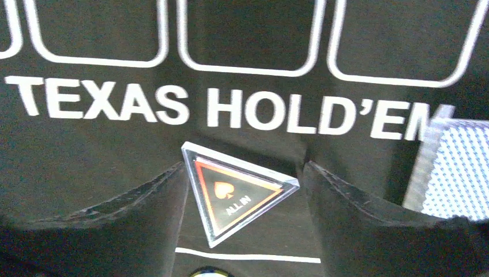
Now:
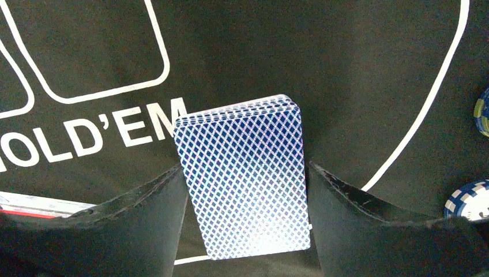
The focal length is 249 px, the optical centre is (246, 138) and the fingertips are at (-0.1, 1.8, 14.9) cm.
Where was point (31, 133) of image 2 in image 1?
[287, 98]
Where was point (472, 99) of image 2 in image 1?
out of view
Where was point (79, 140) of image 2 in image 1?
[329, 118]
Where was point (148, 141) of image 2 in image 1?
[396, 138]
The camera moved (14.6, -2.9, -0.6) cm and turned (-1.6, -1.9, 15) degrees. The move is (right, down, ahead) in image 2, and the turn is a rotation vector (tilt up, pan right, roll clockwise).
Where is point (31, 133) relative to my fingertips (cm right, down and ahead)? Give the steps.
In image 1: (287, 98)
Lens distortion: small
With the camera's turn undone = (287, 98) rotated by (1.6, 1.9, -15) degrees = (283, 80)
Shift in x = 283 − 31 = 252 px
Pixels from centre = 283 − 246 = 37 px
Depth = (focal length × move right − pixels from centre × move ahead) / shift = (249 × 14.6 − 37 × (-0.6)) / 252 = (3635.4 − (-22.2)) / 252 = 3657.6 / 252 = 14.5 cm
Right of the camera ≈ -12.7 cm
Down from the camera ≈ -0.3 cm
From the fingertips = (right, down, depth) − fingertips = (-12.7, -0.3, 14.5) − (-0.1, 1.8, 14.9) = (-12.6, -2.1, -0.4) cm
Between the fingers? no
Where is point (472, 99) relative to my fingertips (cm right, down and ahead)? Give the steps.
In image 1: out of view, so can't triangulate
Depth ≈ 13.9 cm
Right of the camera ≈ 12.8 cm
Down from the camera ≈ -2.2 cm
From the fingertips = (right, down, depth) − fingertips = (12.8, -2.2, 13.9) − (-0.1, 1.8, 14.9) = (12.9, -4.0, -1.0) cm
Between the fingers? no
